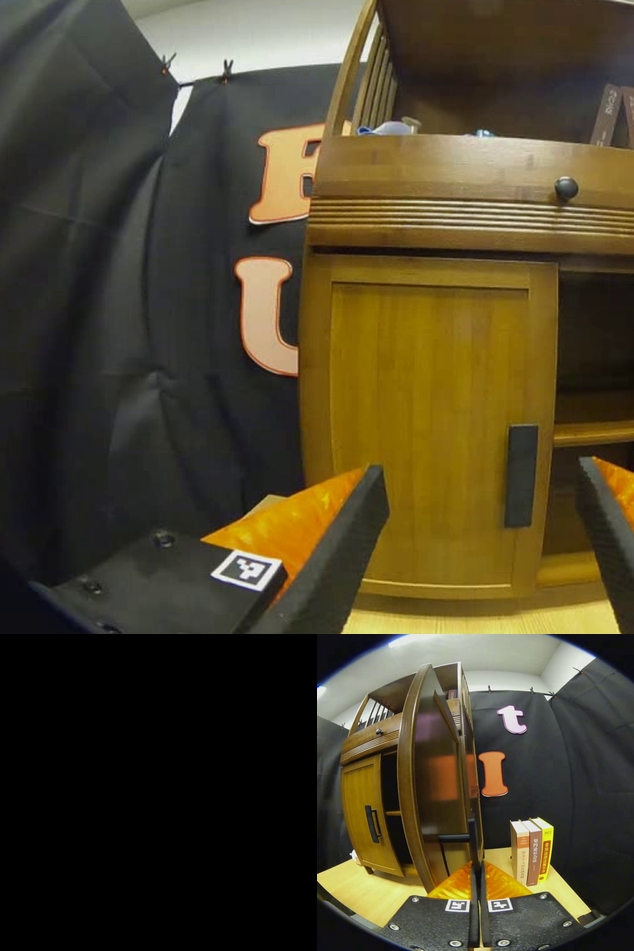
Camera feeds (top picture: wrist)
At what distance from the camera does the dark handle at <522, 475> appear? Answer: About 349 mm
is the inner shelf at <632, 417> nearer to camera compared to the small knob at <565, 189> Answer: No
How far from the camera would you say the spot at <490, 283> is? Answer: About 388 mm
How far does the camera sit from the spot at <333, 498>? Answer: About 128 mm
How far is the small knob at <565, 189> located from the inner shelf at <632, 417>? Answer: About 348 mm
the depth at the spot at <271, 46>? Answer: About 1808 mm
